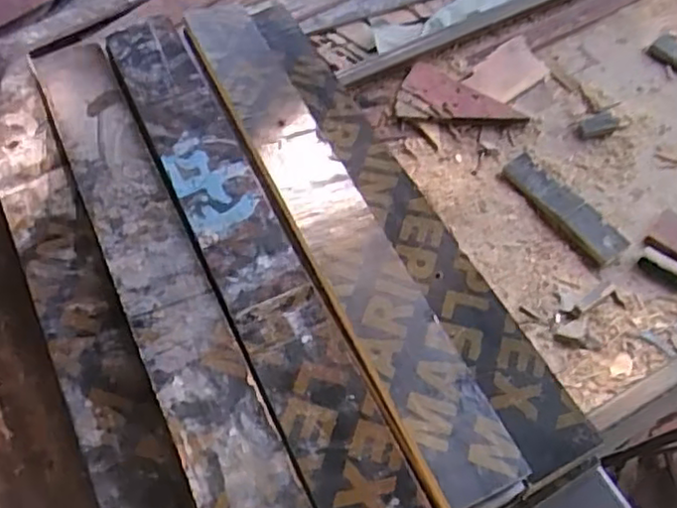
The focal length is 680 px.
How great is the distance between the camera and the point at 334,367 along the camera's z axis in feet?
1.503

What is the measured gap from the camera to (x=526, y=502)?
47.9cm

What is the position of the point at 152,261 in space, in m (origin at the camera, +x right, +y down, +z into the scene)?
(-0.138, 0.006, 0.503)

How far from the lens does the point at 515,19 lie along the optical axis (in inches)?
34.57

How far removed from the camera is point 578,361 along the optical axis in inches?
25.36

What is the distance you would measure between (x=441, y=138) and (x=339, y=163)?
0.879 ft

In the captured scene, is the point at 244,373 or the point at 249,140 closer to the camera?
the point at 244,373

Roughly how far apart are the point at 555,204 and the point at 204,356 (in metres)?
0.451

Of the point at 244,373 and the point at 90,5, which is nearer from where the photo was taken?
the point at 244,373

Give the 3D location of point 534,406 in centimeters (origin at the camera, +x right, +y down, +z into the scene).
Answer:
(13.7, 10.6, 47.4)

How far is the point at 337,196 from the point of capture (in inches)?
21.74

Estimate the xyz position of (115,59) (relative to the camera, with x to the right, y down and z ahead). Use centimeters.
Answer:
(-19.9, -17.4, 60.6)

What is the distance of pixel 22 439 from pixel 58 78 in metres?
0.311

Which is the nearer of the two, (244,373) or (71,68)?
(244,373)

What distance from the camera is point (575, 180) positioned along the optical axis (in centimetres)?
77.6

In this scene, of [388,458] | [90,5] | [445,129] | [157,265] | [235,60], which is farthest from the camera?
[90,5]

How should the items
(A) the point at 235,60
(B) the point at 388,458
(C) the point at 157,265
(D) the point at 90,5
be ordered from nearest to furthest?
(B) the point at 388,458 < (C) the point at 157,265 < (A) the point at 235,60 < (D) the point at 90,5

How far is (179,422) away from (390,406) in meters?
0.139

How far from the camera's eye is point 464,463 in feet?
1.430

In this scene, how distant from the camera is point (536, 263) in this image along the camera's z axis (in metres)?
0.717

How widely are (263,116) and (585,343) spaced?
372mm

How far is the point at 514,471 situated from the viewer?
43.7 centimetres
